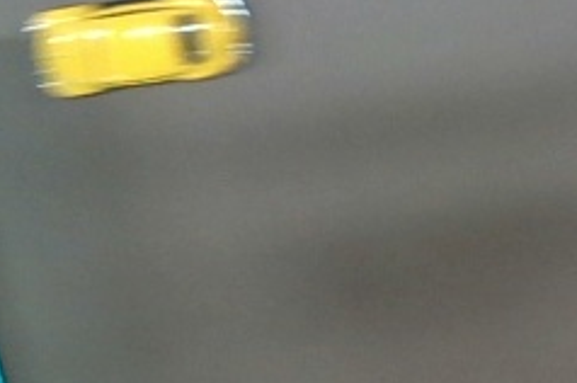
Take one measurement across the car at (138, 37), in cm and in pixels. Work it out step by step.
Real size ~ 4.4 cm
Endpoints: (134, 1), (145, 83)
Apparent size = sqrt((145 - 134)**2 + (83 - 1)**2) = 83 px
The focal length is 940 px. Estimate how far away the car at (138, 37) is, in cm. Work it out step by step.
Distance from the camera = focal length * real size / apparent size = 940 * 4.4 / 83 = 49.8 cm
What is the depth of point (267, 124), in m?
0.519
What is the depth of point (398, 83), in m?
0.513
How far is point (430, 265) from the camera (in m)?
0.535
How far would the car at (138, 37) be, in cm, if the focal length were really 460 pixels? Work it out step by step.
Distance from the camera = focal length * real size / apparent size = 460 * 4.4 / 83 = 24.4 cm
